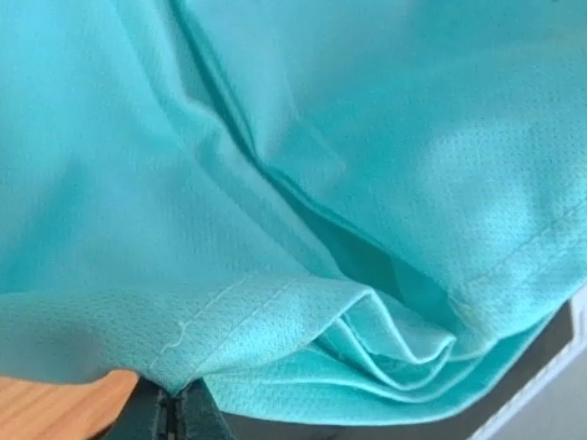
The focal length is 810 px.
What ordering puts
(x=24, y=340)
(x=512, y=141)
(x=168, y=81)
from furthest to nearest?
(x=168, y=81) → (x=512, y=141) → (x=24, y=340)

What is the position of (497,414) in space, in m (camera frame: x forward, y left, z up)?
(0.401, -0.096, -0.094)

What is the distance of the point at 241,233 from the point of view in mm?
219

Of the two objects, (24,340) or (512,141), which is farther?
(512,141)

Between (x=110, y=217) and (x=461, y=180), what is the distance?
8.9 centimetres

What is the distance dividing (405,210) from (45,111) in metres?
0.094

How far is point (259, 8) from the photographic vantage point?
242 millimetres

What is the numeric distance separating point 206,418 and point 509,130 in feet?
0.380

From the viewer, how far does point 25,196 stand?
20.3 cm

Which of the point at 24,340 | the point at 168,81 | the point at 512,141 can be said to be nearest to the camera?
the point at 24,340

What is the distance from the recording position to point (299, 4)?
0.815 ft

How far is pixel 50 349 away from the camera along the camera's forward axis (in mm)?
137

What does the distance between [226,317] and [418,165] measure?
3.33 inches

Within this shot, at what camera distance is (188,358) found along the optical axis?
0.430 ft

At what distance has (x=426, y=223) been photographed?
0.198m

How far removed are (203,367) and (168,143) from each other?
0.105 meters

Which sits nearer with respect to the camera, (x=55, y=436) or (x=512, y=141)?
(x=512, y=141)

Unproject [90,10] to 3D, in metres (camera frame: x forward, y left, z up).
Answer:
(0.210, 0.053, 0.054)

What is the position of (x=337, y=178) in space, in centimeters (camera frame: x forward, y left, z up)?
(21.9, -1.0, 1.0)

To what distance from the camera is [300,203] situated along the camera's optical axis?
224 mm

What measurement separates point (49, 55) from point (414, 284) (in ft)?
0.355

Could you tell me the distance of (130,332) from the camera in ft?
0.420

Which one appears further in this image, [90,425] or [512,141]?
[90,425]
